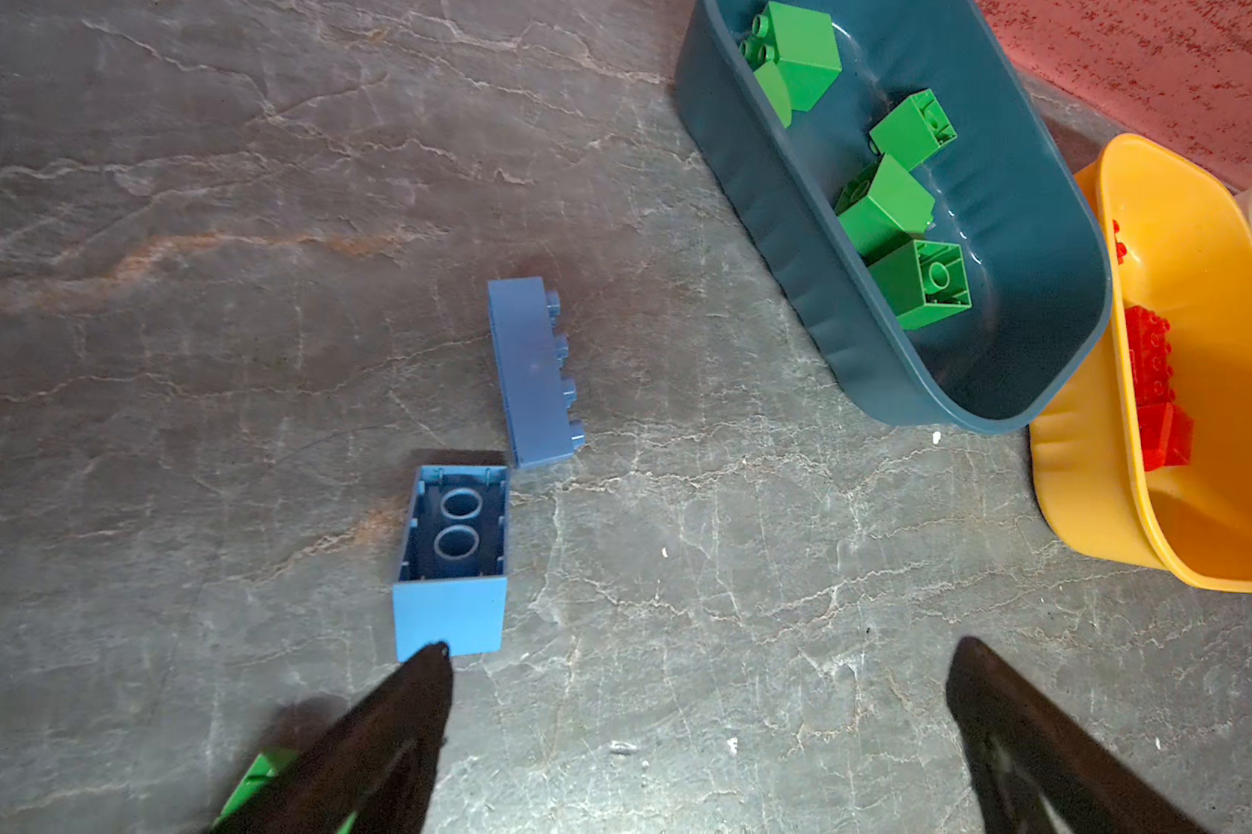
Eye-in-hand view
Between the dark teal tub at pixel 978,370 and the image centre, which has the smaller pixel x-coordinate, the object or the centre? The centre.
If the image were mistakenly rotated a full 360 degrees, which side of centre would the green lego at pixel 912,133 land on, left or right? Right.
